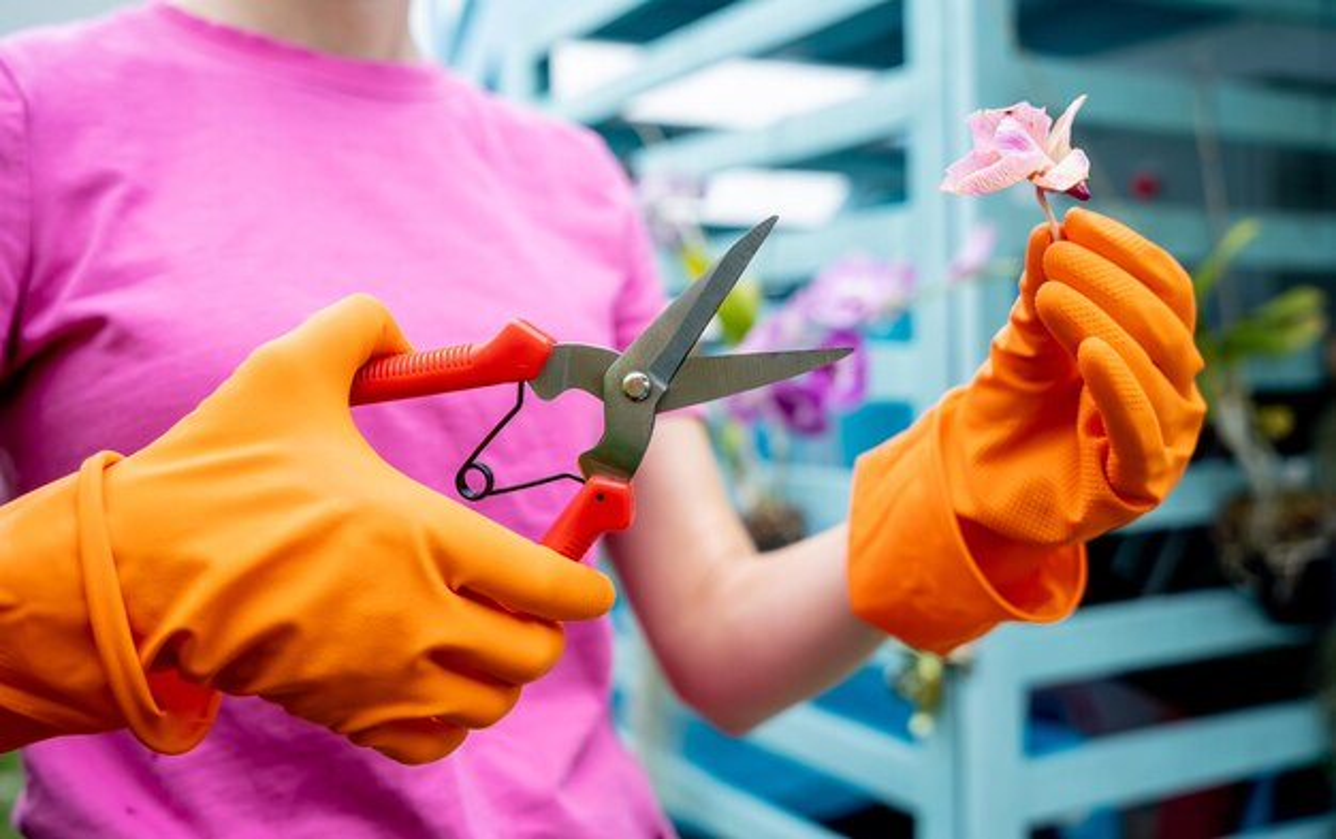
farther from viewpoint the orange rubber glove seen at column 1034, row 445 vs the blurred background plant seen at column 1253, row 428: blurred background plant
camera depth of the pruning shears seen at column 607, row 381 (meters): 0.645
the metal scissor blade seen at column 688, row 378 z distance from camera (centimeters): 65.5
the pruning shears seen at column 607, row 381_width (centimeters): 6.3
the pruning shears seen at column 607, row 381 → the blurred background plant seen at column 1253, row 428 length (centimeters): 90.5
